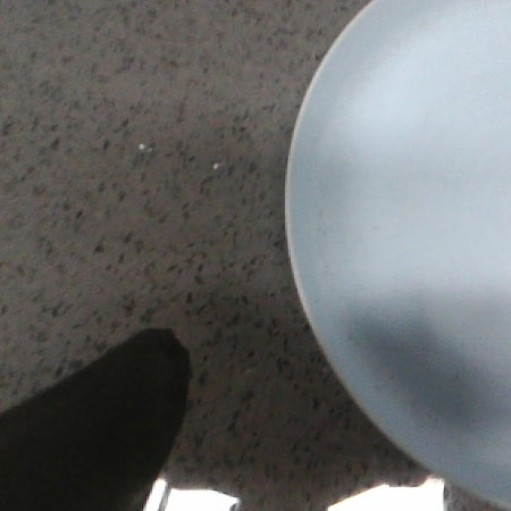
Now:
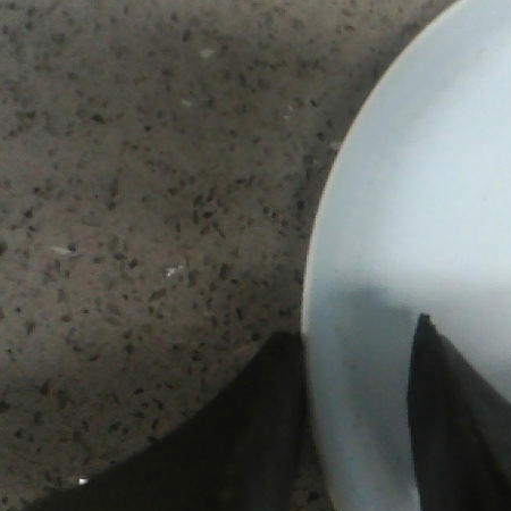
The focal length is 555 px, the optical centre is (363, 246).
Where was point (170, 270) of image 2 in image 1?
[215, 166]
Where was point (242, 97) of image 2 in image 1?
[268, 54]
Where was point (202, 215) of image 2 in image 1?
[238, 130]
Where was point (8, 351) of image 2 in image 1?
[106, 212]
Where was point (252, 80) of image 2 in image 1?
[275, 43]
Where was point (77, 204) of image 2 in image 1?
[156, 120]
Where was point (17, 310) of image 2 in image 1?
[113, 186]
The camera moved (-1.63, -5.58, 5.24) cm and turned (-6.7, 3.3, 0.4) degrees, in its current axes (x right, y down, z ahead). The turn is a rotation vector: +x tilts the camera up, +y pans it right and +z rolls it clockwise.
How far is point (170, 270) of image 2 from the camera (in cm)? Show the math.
Same point in image 1: (215, 166)
Lens distortion: small
Without the rotation = (215, 166) rotated by (6.7, -3.3, -0.4) degrees = (175, 97)
Shift in y = 97 - 270 = -173 px
Pixels from centre = 97 - 246 = -149 px
Depth = (focal length · move down - pixels from centre · move ahead) / shift = (555 · (-5.58) - (-149) · 5.24) / (-173) = (-3096.9 - (-780.76)) / (-173) = -2316.14 / (-173) = 13.4 cm
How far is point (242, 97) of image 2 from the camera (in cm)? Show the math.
Same point in image 1: (268, 54)
Lens distortion: small
Without the rotation = (268, 54) rotated by (6.7, -3.3, -0.4) degrees = (227, -24)
Shift in y = -24 - 97 = -121 px
Pixels from centre = -24 - 246 = -270 px
Depth = (focal length · move down - pixels from centre · move ahead) / shift = (555 · (-5.58) - (-270) · 5.24) / (-121) = (-3096.9 - (-1414.8)) / (-121) = -1682.1 / (-121) = 13.9 cm
